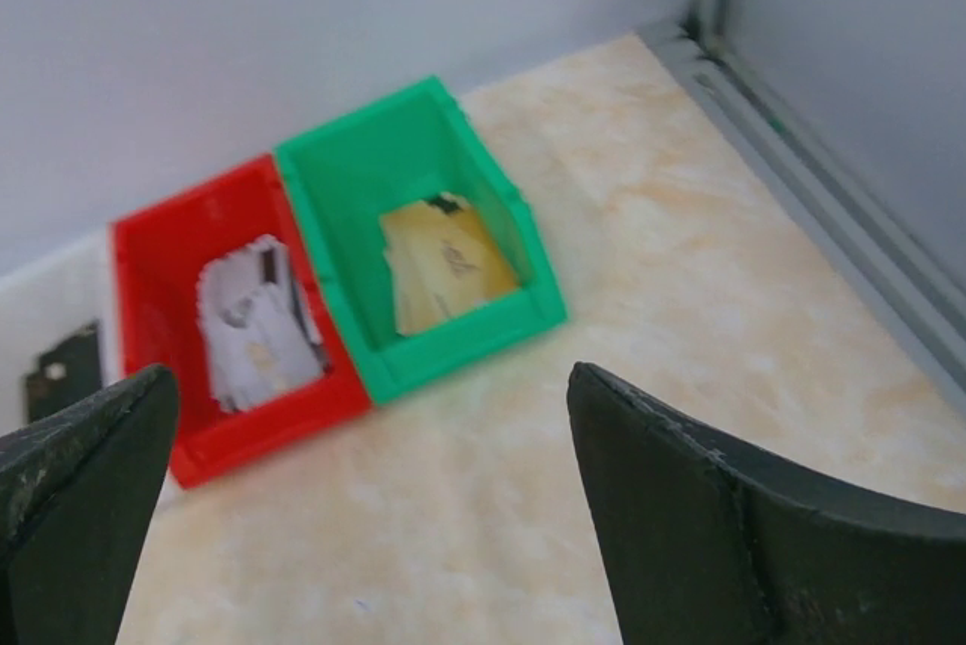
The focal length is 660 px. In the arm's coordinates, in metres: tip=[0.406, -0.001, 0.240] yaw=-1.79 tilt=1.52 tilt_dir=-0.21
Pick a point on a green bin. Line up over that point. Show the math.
Green bin: at (400, 153)
Going straight down, the gripper lands at: (504, 595)
Error right in the picture ≈ -0.035 m
Error up in the picture ≈ 0.278 m
Picture right, in the arm's axes = (cos(yaw), sin(yaw)) = (cos(-1.79), sin(-1.79)) = (-0.217, -0.976)
Picture up, in the arm's axes = (-sin(yaw), cos(yaw)) = (0.976, -0.217)
Move = error right × picture right + error up × picture up = -0.035 × (-0.217, -0.976) + 0.278 × (0.976, -0.217) = (0.279, -0.026) m
Goal = tip + move = (0.406, -0.001) + (0.279, -0.026) = (0.685, -0.027) m
Length of the move = √(0.279² + (-0.026)²) = 0.280 m
Lined up before moving (within 0.02 m)? 0.280 ≥ 0.02, so no
